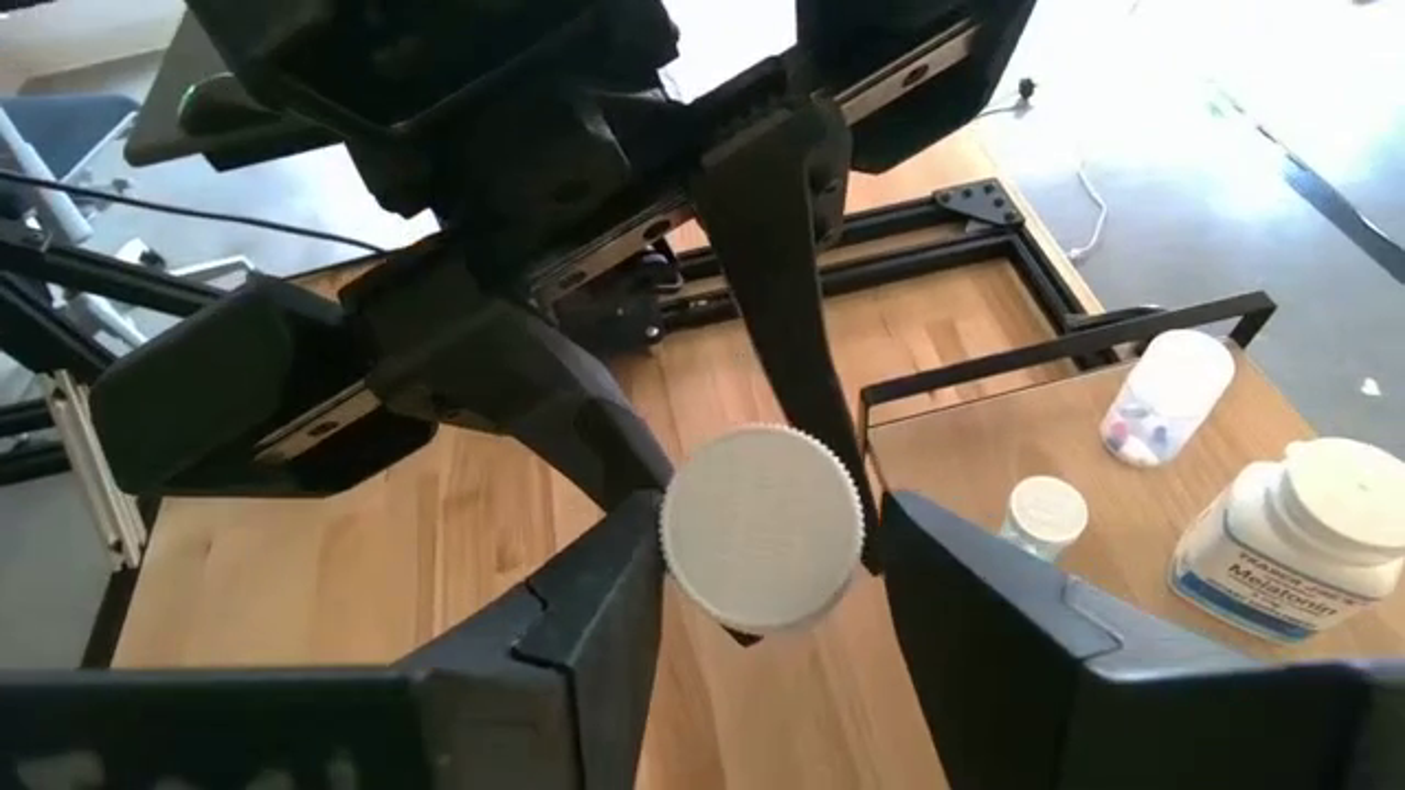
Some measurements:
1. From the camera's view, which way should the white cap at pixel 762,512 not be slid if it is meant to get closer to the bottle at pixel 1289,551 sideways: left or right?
left
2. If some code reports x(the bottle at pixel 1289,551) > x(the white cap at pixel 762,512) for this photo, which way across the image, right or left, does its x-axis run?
right
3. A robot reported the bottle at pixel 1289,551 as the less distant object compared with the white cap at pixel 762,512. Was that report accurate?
no
